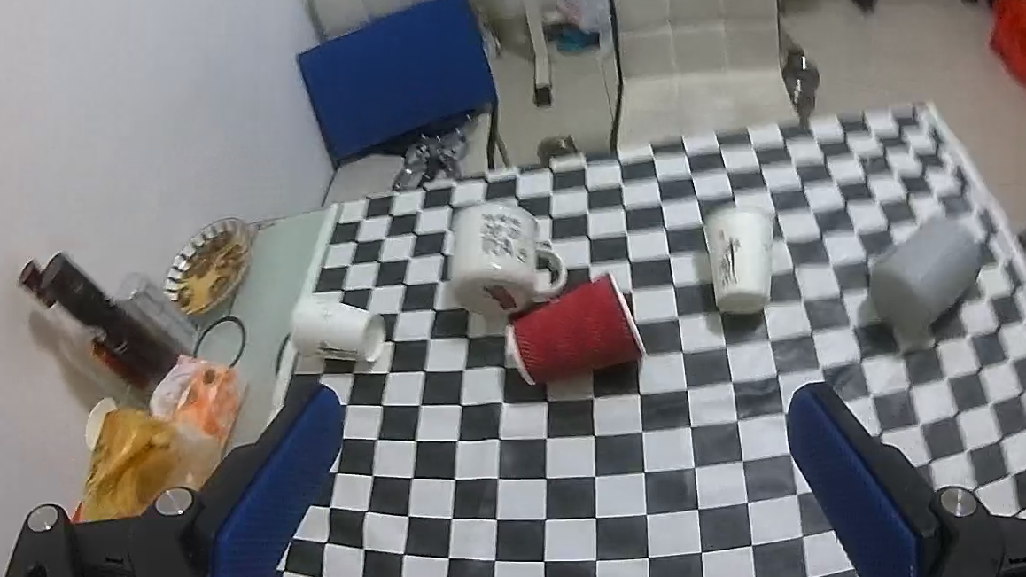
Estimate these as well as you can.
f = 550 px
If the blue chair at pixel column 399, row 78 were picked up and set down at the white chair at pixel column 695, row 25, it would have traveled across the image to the right.
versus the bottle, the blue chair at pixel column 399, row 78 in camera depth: farther
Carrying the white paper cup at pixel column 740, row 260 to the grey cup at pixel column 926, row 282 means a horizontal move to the right in the frame.
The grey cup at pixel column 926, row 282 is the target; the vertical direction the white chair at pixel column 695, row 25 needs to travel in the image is down.
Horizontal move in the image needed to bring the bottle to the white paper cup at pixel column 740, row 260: right.
